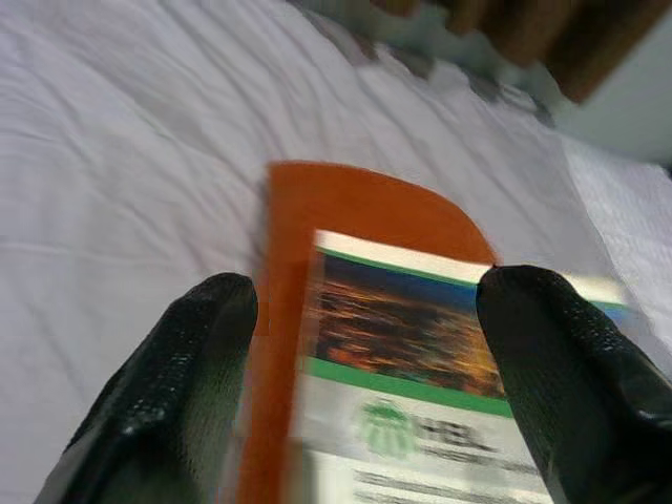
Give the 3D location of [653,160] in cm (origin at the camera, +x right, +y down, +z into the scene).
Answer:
(75.1, -22.0, 100.8)

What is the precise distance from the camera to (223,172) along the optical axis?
1.417 feet

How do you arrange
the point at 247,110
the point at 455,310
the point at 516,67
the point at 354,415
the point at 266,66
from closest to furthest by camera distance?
1. the point at 354,415
2. the point at 455,310
3. the point at 247,110
4. the point at 266,66
5. the point at 516,67

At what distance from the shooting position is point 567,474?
2.65 inches

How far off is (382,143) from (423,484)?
486 millimetres

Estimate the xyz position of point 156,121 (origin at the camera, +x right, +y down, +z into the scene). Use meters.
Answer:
(-0.190, -0.136, 0.440)

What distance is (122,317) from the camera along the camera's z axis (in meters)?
0.298

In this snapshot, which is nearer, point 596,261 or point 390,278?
point 390,278

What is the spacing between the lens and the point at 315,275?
0.246m

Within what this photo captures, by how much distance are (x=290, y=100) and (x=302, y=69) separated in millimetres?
90

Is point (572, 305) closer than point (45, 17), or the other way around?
point (572, 305)

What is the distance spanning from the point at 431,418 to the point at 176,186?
0.313m

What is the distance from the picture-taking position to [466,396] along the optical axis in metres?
0.208

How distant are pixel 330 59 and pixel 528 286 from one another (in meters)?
0.678

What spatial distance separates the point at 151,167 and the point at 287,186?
0.130m

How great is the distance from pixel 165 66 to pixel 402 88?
38.7 centimetres

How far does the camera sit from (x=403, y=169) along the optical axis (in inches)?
22.32

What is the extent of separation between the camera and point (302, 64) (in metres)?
0.637

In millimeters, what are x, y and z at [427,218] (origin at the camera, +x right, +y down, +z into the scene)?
(78, -29, 374)

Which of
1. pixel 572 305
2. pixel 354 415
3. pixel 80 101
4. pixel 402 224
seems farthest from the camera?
pixel 80 101

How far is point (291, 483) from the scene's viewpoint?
6.71 inches

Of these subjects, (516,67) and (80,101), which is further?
(516,67)

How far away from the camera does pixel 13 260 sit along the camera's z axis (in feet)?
0.960
